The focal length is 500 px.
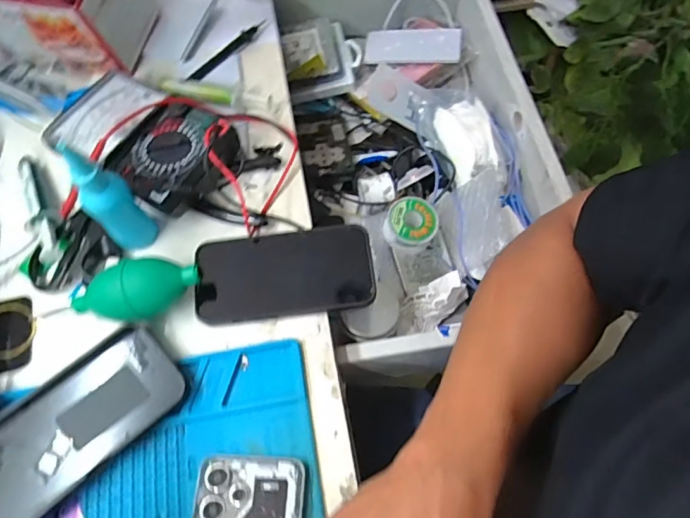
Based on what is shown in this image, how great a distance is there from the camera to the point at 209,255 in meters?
0.45

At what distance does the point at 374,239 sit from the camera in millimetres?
537

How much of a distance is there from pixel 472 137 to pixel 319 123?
0.617 feet

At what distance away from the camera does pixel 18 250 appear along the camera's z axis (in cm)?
44.7

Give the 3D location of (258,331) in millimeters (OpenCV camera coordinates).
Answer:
(-71, 60, 417)

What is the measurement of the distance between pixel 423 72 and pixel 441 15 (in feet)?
0.36

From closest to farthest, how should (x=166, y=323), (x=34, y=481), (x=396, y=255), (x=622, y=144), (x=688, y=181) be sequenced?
(x=688, y=181) → (x=34, y=481) → (x=166, y=323) → (x=396, y=255) → (x=622, y=144)

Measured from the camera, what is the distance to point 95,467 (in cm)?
36.4

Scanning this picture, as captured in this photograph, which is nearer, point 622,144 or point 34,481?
point 34,481

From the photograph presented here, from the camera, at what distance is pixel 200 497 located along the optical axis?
1.146 ft

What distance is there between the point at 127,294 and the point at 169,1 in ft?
1.20

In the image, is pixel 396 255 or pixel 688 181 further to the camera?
pixel 396 255

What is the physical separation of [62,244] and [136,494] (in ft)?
0.73

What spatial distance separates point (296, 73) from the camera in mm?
607

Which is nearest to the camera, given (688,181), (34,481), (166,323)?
(688,181)

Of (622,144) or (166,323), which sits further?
(622,144)

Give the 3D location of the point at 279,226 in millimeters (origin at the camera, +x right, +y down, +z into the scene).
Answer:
(-57, -29, 451)

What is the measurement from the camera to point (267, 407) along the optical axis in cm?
38.0

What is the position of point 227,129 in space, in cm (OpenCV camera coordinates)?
(-10.3, -11.4, 45.2)

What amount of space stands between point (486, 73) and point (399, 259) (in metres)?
0.26

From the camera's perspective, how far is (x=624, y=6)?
899 mm

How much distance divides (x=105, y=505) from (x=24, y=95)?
40.5 cm

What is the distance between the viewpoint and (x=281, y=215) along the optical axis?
46.2cm
